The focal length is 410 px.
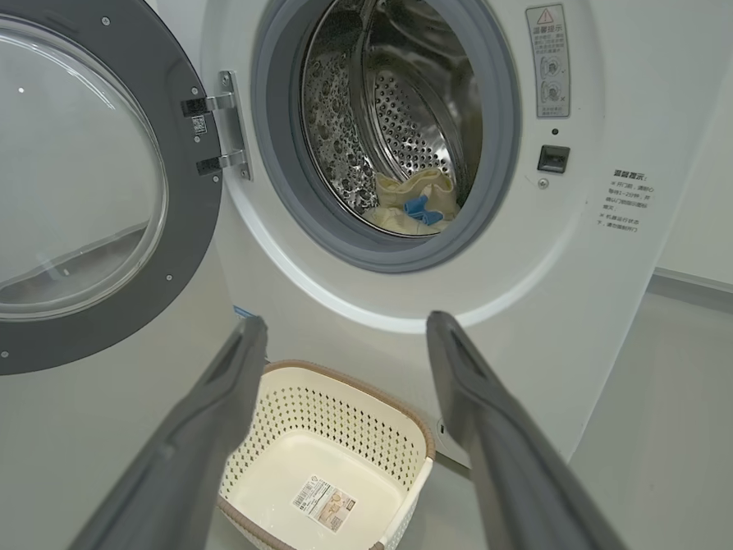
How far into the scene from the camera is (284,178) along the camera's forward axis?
0.538m

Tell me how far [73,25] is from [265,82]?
0.193 m

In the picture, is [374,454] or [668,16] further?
[374,454]

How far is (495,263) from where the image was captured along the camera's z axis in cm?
42.3

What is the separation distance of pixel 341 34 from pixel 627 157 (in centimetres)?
53.5

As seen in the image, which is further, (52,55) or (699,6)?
(52,55)

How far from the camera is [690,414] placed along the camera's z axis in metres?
0.697

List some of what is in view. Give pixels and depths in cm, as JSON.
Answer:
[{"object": "basket", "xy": [415, 428], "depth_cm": 51.7}]

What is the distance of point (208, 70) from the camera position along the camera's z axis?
0.499 metres

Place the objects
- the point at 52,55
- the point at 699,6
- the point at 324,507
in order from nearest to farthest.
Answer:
the point at 699,6, the point at 52,55, the point at 324,507

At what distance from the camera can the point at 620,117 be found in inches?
11.47

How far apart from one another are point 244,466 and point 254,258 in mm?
314

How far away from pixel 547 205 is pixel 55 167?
0.477 meters

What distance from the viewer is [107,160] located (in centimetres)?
42.7

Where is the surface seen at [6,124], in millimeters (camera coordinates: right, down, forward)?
(-332, -140, 352)

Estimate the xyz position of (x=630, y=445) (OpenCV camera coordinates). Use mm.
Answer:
(416, 269, 651)

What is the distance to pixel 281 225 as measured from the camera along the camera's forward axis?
589mm

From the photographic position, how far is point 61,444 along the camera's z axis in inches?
26.38
